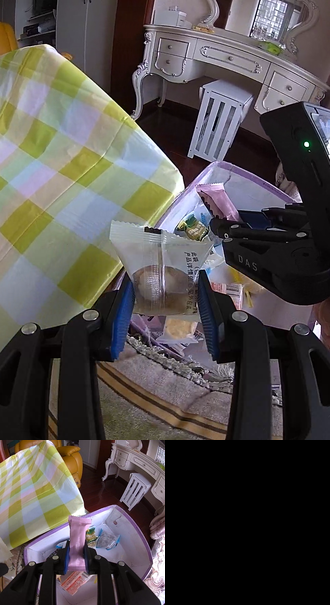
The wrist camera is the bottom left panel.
| range to the pink snack bar near (77, 541) | 10.5cm. |
| lens-to-white stool near (135, 489) distance | 73.9cm. |
| camera range to the spot at (90, 567) | 6.9cm. |
| depth at the spot at (81, 500) | 18.9cm. |
| distance from camera to the yellow armchair near (72, 456) | 73.3cm. |
| sensor-to-spot at (76, 464) distance | 78.8cm. |
| measured depth of the spot at (86, 469) | 156.4cm. |
